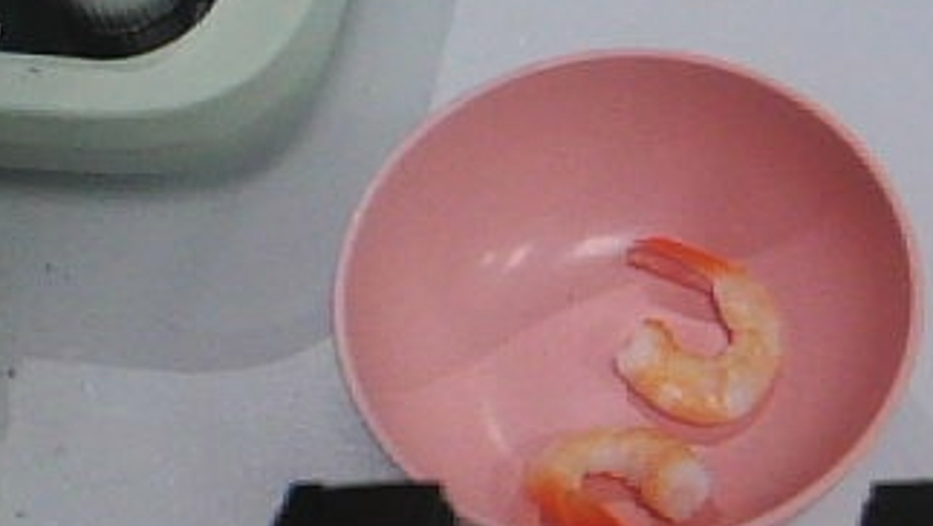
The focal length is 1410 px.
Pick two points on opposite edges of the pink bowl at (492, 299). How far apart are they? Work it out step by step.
Actual size ≈ 13.2 cm
Edges: (336, 306), (920, 306)
Size in the image = 920 - 336 = 584 px
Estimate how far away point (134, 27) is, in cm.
37.0
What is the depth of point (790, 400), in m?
0.347
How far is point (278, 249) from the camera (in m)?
0.402
